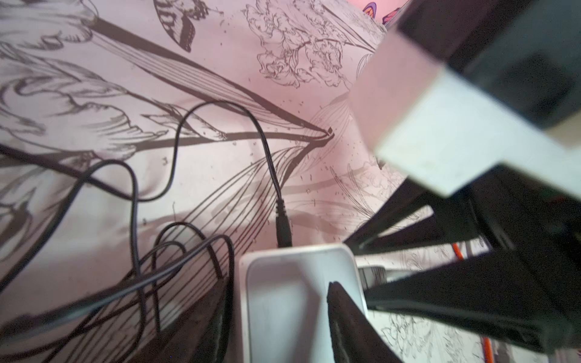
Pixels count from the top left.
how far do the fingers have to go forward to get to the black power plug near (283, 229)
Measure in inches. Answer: approx. 1.6 inches
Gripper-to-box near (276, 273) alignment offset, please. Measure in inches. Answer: left 0.0 inches; up 0.3 inches
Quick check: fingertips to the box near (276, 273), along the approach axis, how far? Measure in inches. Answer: approx. 0.2 inches
